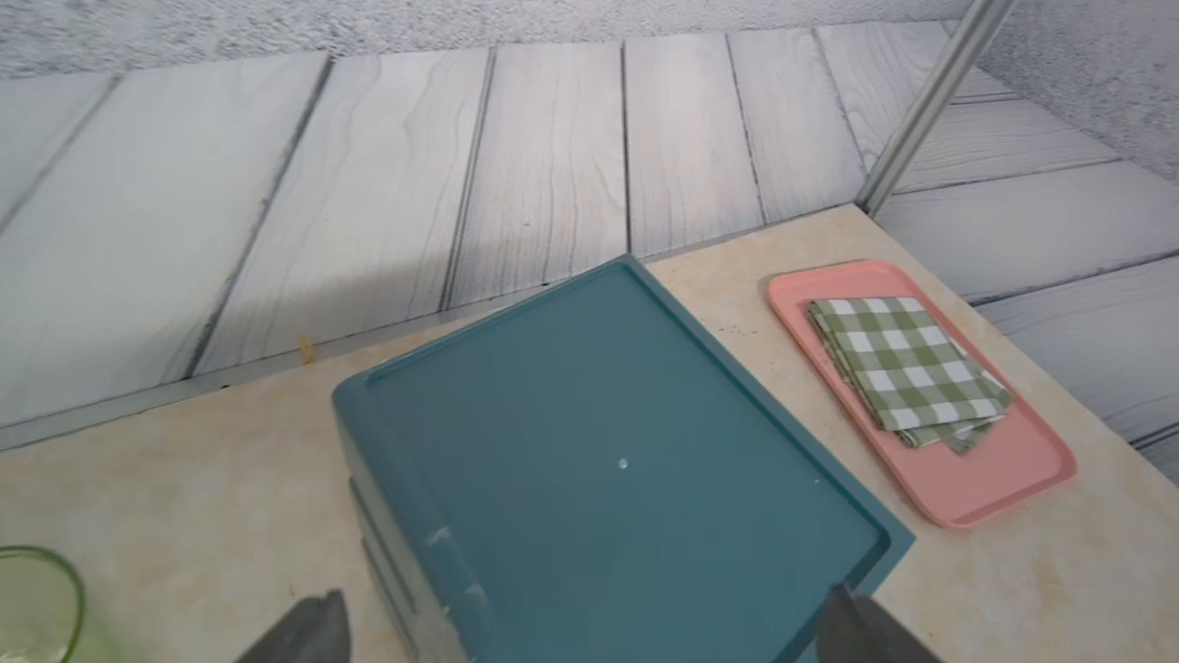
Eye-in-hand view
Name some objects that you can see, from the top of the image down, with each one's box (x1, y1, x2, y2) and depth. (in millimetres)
- pink tray: [768, 260, 1077, 529]; 583 mm
- green checkered cloth: [808, 297, 1012, 454]; 606 mm

